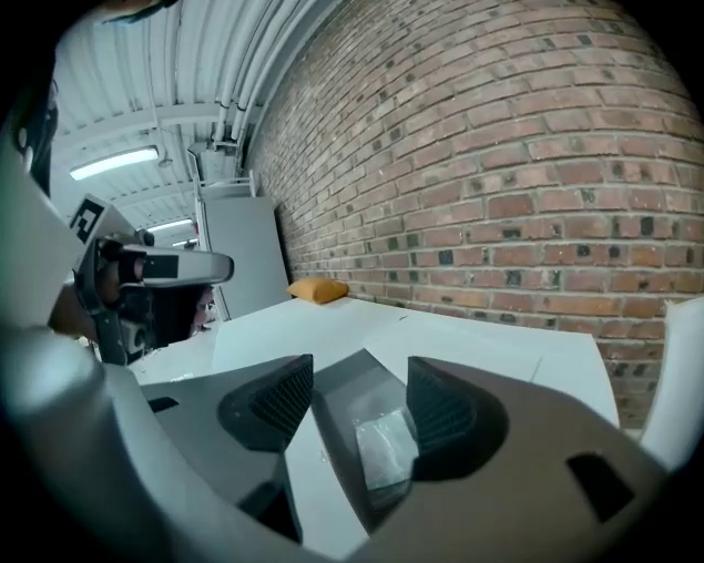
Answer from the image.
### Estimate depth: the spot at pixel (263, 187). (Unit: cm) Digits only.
145.6

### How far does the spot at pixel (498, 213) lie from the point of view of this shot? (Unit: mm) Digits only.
292

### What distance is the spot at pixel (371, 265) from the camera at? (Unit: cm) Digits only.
65.5

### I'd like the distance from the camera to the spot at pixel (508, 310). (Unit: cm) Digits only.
32.7

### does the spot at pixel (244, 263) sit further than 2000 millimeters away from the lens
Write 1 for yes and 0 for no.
0

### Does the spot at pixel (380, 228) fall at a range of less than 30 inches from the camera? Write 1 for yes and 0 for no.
1

